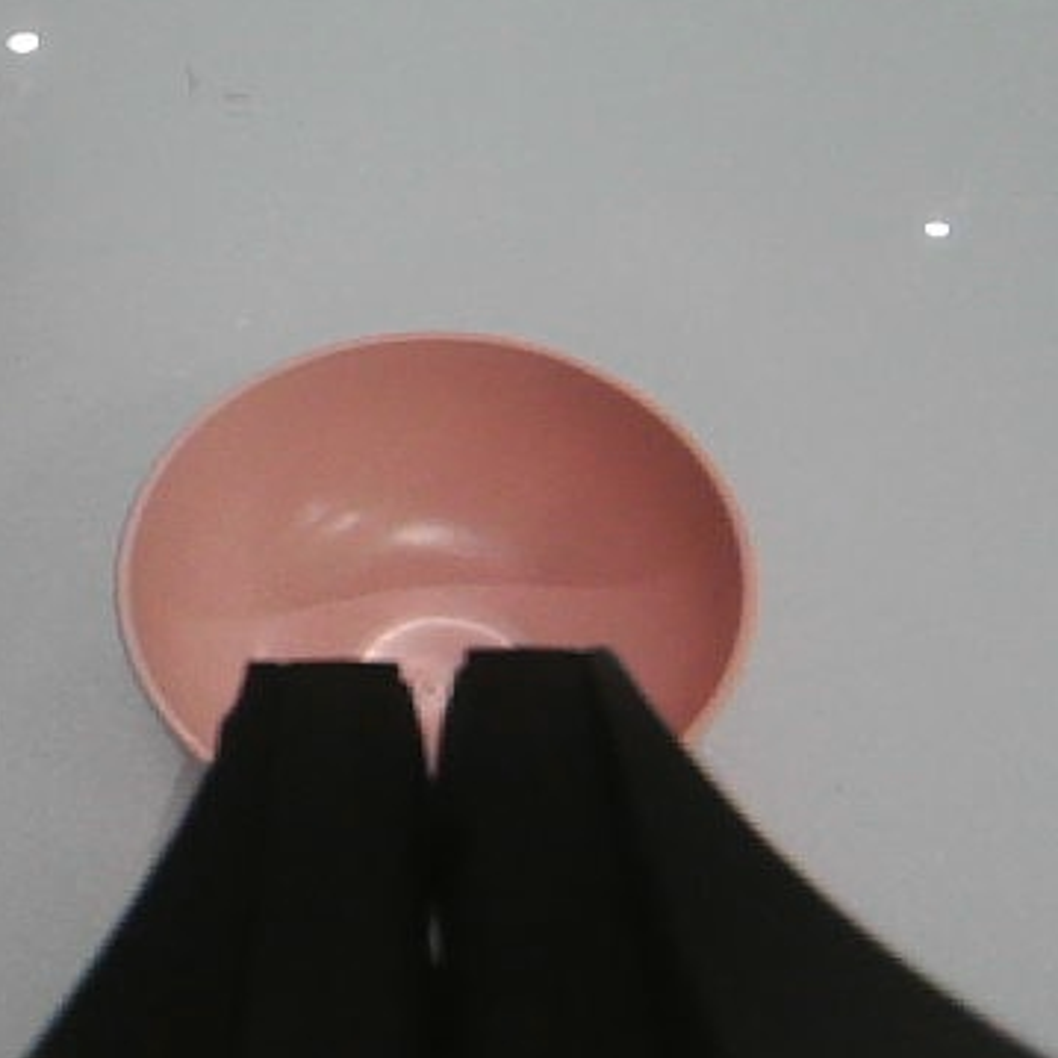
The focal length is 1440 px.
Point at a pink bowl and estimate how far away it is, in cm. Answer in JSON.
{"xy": [402, 499], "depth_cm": 39.4}
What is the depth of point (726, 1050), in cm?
6.9
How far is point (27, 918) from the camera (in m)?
0.325
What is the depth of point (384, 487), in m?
0.394
